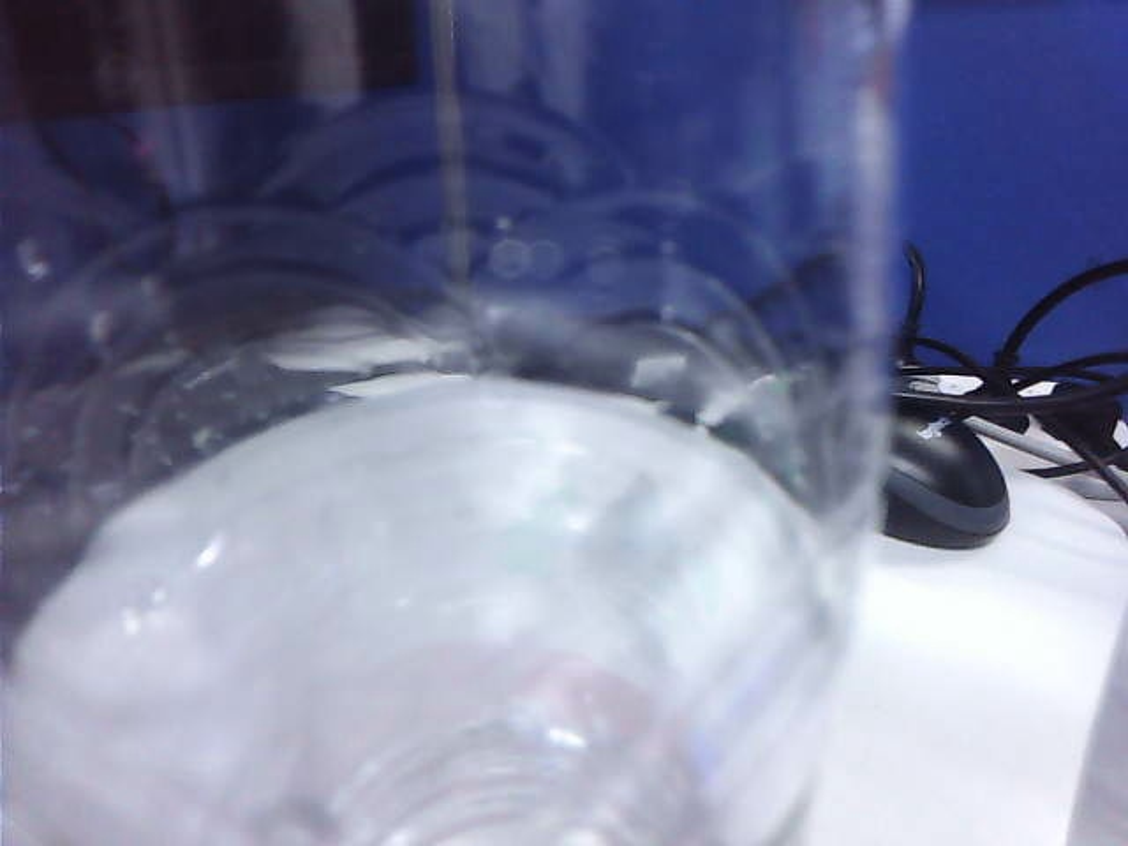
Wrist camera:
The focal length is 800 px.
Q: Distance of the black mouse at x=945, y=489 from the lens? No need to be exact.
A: approx. 26 centimeters
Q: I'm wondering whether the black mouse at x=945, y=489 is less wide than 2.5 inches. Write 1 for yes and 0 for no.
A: 1
